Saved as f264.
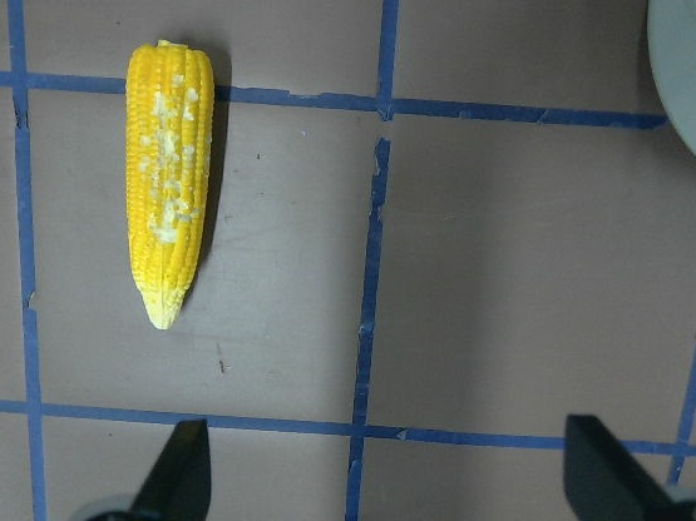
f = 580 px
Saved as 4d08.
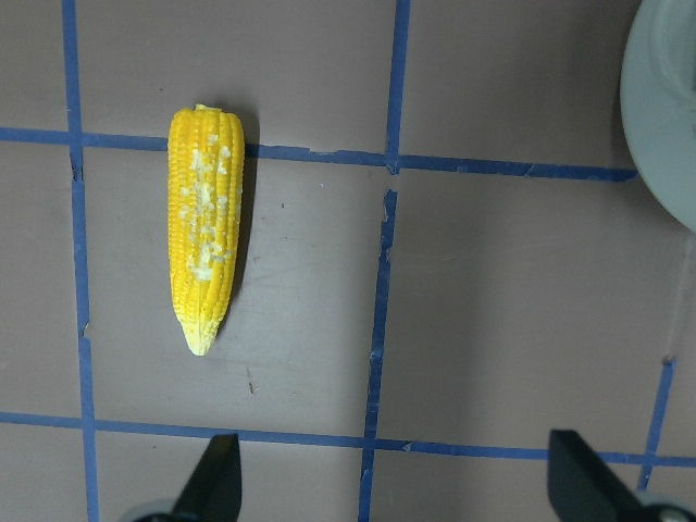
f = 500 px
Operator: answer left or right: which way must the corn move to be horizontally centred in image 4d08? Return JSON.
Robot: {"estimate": "right"}
